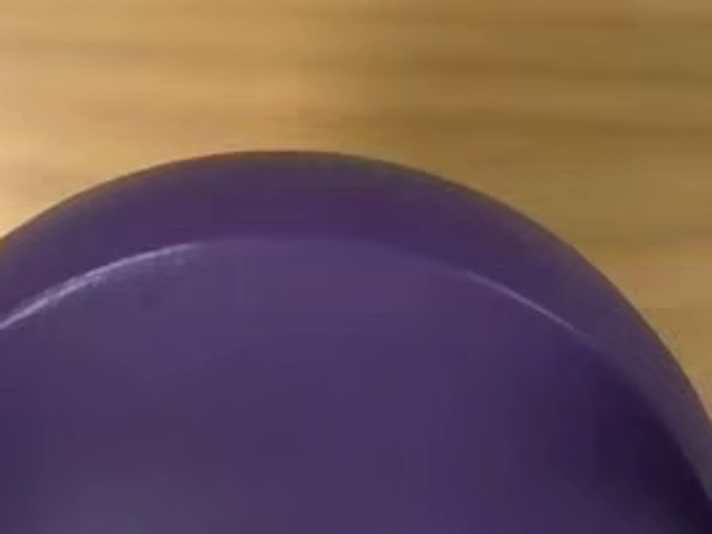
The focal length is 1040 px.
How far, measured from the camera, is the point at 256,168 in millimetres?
85

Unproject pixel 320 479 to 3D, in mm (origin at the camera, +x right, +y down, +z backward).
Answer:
(-3, 17, -83)

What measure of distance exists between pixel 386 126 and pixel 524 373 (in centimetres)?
10.9

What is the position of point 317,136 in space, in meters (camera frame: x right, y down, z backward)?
(-0.007, -0.024, -0.184)

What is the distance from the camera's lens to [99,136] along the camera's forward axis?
181 millimetres

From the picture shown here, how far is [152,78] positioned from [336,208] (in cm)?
10.9

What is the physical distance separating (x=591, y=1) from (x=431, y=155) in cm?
3.9

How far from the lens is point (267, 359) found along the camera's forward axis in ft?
0.26

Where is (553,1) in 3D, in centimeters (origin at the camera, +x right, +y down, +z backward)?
(3.5, -4.7, -18.2)

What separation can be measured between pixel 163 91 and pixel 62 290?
10.9 cm

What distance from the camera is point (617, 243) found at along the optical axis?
0.19 metres

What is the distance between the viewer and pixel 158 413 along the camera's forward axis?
0.264ft

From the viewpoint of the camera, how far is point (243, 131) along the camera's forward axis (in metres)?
0.18

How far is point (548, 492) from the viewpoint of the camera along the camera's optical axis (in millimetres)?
85

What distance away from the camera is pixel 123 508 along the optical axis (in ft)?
0.27

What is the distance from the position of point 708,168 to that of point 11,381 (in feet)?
0.48

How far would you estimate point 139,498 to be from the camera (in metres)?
0.08

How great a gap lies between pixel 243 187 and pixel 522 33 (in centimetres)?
11.4
